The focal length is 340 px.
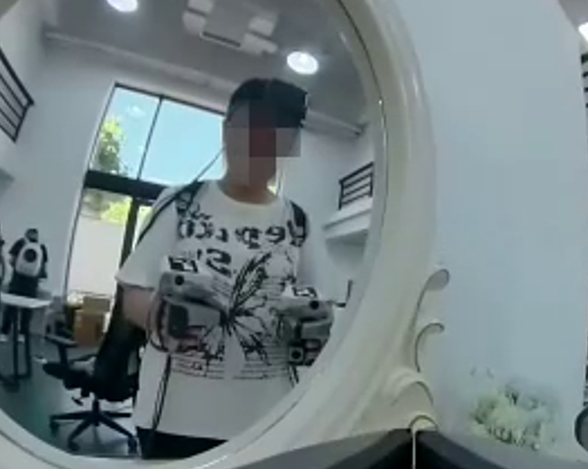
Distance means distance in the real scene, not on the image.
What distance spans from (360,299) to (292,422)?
0.449ft

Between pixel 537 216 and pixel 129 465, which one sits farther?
pixel 537 216

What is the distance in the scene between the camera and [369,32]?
370mm

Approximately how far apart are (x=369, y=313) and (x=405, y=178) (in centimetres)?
15.2

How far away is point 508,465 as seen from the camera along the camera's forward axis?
6.3 centimetres

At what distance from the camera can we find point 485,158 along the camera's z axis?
0.449m

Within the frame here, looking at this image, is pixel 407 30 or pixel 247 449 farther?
pixel 407 30

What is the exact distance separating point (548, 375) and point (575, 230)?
1.153 feet

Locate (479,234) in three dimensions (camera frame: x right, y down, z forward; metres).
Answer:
(0.255, -0.004, 0.425)

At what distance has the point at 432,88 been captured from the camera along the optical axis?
0.411m

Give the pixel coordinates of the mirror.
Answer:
(149,212)

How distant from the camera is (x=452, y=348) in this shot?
381 mm

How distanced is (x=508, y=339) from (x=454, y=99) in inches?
14.90

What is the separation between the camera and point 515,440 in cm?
27.5

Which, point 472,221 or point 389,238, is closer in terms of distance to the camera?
point 389,238

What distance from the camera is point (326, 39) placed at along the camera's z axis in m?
0.377

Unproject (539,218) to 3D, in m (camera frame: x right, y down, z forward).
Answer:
(0.441, -0.038, 0.510)

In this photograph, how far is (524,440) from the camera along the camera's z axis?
26.8 centimetres
